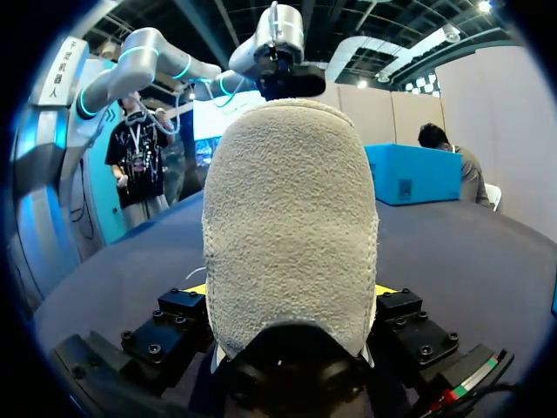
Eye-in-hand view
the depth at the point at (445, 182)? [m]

That's 0.370 meters.

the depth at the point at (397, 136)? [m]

That's 2.070 meters.

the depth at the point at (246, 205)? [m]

That's 0.063 meters.

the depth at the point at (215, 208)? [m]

That's 0.066 meters.

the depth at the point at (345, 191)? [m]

That's 0.065 meters.

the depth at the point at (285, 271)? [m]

That's 0.057 meters.

